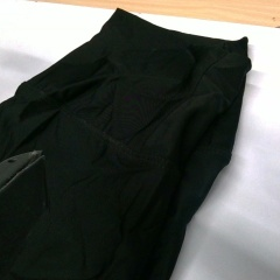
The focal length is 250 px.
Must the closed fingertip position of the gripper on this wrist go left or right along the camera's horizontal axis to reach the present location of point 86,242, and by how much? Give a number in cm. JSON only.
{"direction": "left", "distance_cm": 3.9}

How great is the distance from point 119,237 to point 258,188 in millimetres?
75

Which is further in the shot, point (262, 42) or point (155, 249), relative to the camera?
point (262, 42)

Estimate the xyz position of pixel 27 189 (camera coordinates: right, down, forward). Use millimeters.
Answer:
(-32, 14, 73)

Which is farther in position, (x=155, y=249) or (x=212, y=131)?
(x=212, y=131)

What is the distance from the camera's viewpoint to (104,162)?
0.512 feet

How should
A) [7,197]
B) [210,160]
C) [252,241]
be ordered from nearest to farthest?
1. [7,197]
2. [252,241]
3. [210,160]

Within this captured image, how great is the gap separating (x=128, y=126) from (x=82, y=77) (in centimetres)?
8.0

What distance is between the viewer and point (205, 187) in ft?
0.433

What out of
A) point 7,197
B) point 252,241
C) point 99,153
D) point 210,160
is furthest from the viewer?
point 99,153

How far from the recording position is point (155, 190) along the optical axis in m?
0.124

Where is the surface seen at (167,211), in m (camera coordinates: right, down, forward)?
(0.014, 0.037, 0.129)

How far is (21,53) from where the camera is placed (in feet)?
0.976

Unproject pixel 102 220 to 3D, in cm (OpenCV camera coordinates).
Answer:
(-2.0, 4.3, 13.6)

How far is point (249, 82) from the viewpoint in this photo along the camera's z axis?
175mm

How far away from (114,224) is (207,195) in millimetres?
50

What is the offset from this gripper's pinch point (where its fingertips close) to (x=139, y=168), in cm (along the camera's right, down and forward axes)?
(-1.1, 0.9, 2.3)

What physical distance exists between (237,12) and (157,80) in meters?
0.150

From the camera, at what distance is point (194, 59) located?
0.594ft

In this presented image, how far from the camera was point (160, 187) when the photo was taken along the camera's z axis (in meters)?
0.124

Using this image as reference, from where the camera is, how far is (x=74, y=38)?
0.920 ft

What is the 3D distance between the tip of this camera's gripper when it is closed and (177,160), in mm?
21

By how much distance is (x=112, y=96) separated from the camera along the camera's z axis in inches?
7.20

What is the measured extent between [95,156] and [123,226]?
0.053 m

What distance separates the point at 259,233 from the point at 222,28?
0.574 feet

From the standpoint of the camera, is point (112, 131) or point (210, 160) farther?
point (112, 131)

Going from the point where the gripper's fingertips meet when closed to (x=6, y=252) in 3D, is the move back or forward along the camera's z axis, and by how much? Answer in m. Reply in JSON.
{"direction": "back", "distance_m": 0.049}
